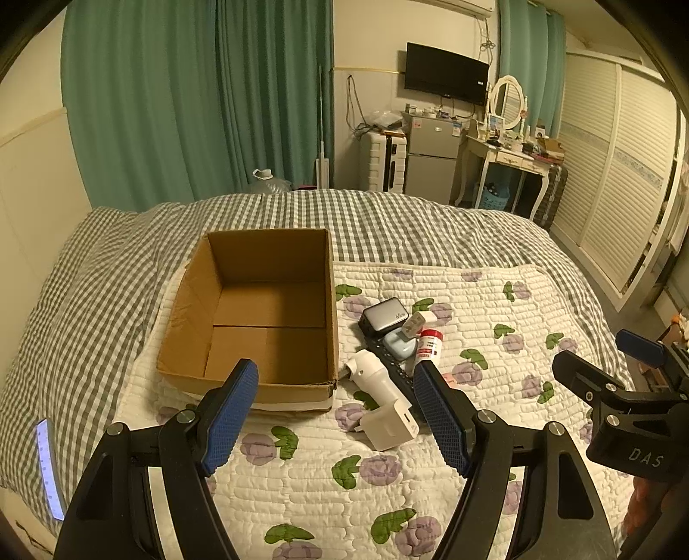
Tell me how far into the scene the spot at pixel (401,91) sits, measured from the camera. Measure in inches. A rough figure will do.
Maybe 63 inches.

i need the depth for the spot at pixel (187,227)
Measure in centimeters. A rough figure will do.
I'd say 54 centimeters.

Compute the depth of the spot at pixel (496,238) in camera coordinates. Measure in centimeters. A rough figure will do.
Depth: 56 centimeters.

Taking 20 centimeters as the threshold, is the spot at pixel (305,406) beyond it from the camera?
Yes

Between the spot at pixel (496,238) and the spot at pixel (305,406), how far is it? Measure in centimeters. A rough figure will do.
Looks like 58 centimeters.

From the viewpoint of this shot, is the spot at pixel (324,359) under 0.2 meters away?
No

